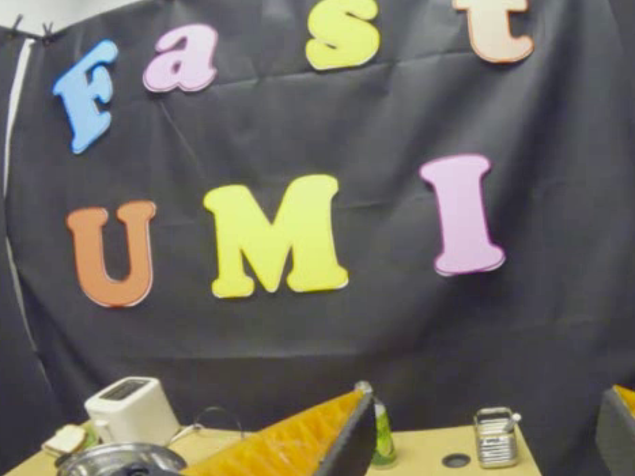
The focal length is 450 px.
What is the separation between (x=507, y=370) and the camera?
3.023 ft

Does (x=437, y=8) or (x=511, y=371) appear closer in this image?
(x=511, y=371)

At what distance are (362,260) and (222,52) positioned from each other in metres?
0.79

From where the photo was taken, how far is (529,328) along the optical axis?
913mm

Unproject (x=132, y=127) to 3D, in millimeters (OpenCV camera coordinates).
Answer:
(-568, -341, 1163)

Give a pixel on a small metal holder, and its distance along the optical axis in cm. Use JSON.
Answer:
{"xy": [496, 437], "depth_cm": 65.0}

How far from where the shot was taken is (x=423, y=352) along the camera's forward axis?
0.97 metres

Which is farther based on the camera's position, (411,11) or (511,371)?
(411,11)

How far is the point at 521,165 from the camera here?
0.93 metres

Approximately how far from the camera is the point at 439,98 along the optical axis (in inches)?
39.27

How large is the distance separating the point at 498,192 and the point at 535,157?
14.3 centimetres

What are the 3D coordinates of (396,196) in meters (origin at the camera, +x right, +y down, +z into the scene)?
(0.186, -0.112, 1.023)

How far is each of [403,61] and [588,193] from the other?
0.61 m

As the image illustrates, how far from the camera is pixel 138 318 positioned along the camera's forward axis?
1137 mm

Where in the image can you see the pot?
(108, 465)

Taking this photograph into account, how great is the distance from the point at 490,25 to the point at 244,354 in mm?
1166

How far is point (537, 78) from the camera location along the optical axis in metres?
0.91

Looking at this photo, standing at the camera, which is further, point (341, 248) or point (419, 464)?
point (341, 248)

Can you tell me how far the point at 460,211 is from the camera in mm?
964
